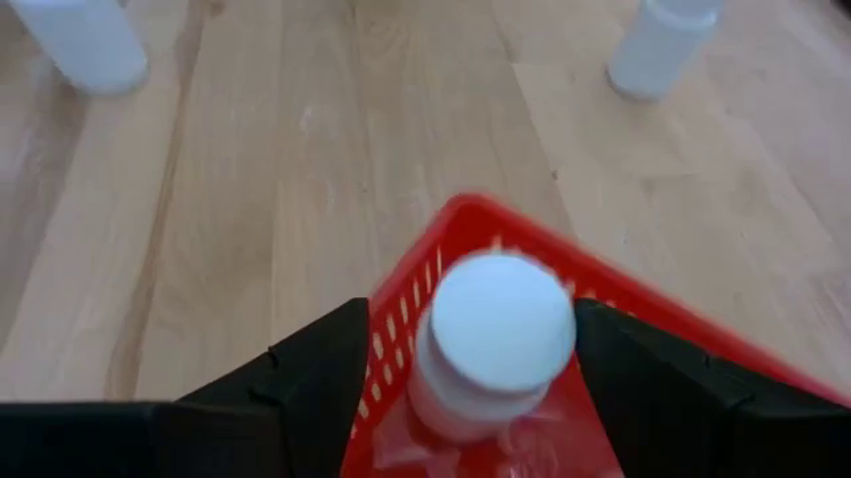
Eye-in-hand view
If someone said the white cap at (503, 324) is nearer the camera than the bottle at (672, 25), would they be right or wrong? Right.
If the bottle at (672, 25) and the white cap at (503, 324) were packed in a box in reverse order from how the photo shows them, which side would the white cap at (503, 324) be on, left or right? Right.
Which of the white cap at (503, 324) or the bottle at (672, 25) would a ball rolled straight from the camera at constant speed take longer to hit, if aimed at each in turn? The bottle.
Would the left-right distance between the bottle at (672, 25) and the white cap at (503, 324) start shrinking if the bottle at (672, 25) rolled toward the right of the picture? No.
